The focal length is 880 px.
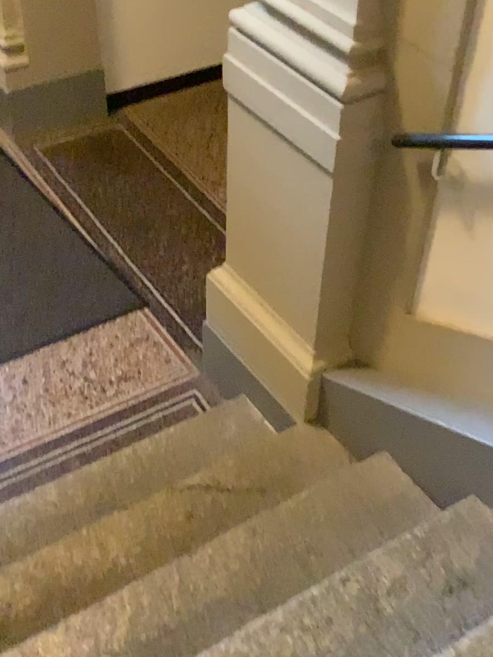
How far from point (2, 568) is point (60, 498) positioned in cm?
33

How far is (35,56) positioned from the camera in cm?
443

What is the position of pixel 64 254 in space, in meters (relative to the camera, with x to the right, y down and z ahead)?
(-0.81, -0.33, 3.92)

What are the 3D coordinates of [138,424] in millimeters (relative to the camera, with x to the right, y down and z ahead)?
(-388, 345, 3140)

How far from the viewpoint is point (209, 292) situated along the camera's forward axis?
3008 millimetres

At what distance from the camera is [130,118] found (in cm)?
482

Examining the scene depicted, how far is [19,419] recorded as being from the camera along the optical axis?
3162 mm

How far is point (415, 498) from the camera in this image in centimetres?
240

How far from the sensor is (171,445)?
9.70 ft

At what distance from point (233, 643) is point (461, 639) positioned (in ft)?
1.63

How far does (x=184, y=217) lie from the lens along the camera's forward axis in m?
4.18

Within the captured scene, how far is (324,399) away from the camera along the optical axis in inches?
107

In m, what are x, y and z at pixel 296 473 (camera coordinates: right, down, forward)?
(0.15, 0.44, 2.62)

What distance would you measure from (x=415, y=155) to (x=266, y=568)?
112cm

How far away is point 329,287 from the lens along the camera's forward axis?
253 cm

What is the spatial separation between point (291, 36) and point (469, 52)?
52cm

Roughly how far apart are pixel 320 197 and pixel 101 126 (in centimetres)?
268
